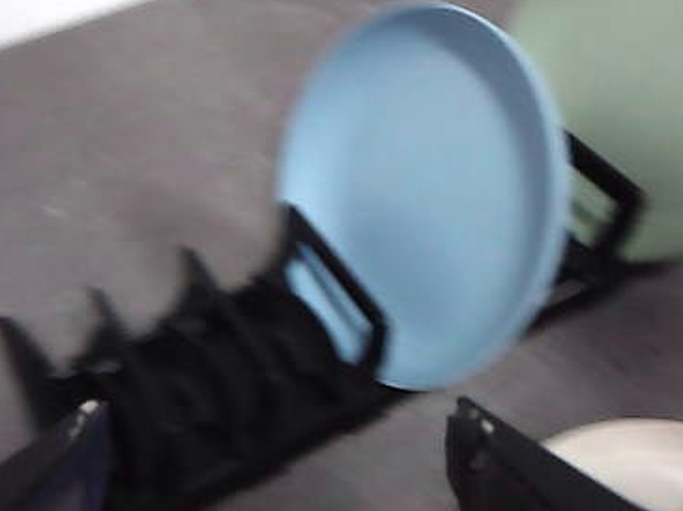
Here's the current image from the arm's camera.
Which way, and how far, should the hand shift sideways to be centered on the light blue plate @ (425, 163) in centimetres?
right 8.0
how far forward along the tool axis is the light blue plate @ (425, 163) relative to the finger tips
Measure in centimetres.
33.7
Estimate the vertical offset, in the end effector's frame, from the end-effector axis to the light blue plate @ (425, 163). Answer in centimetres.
down 4.2
